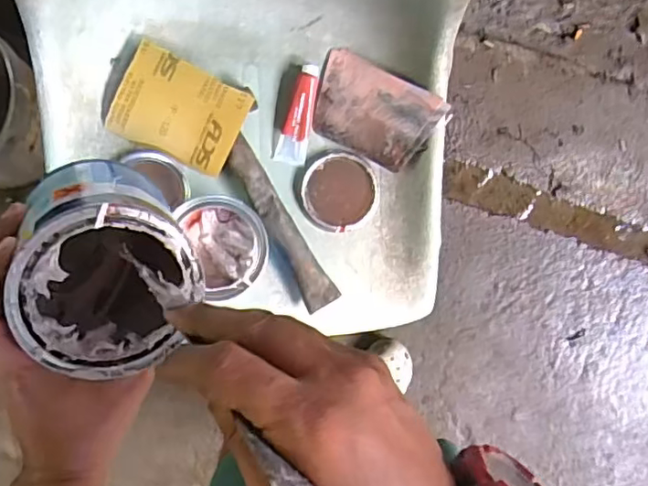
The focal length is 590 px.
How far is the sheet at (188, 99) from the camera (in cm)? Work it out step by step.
Opposite edges: (120, 81), (237, 138)
Physical span ≈ 14.8 cm
Span in pixels = √((237 - 120)² + (138 - 81)²) = 130 px
Depth = focal length · physical span / span in pixels = 590 · 14.8 / 130 = 67.2 cm
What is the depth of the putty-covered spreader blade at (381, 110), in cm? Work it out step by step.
Opposite edges: (327, 55), (446, 116)
Physical span ≈ 16.2 cm
Span in pixels = √((446 - 327)² + (116 - 55)²) = 134 px
Depth = focal length · physical span / span in pixels = 590 · 16.2 / 134 = 71.3 cm
